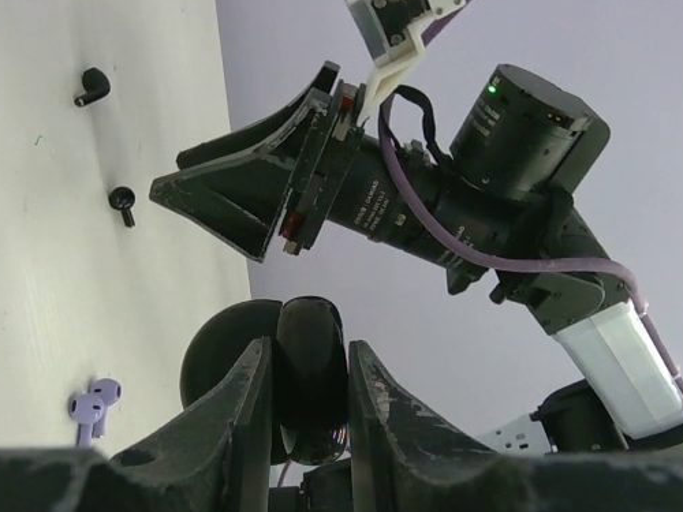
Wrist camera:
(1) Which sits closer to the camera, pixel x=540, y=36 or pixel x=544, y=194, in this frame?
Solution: Pixel x=544, y=194
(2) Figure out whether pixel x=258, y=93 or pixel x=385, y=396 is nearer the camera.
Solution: Pixel x=385, y=396
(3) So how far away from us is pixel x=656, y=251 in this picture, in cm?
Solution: 83.3 cm
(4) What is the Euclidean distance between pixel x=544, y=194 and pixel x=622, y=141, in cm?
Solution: 59.8 cm
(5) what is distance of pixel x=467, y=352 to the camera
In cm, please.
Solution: 86.1 cm
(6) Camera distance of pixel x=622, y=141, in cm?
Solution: 80.7 cm
